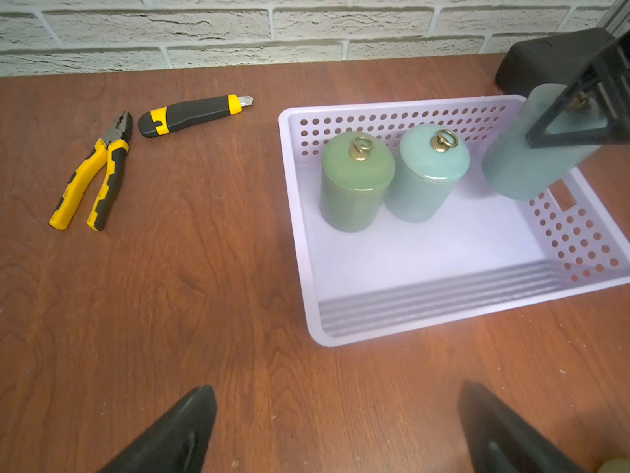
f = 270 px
**Could a parallel gripper set to 2 inches close around the green canister at (356,158)?**
No.

**How far does the camera sit from the basket?**
~13.8 inches.

**distance camera the green canister at (356,158)**
~10.8 inches.

**What is the length of the green canister at (356,158) at its widest or tallest, whichever is longer?**
~4.3 inches.

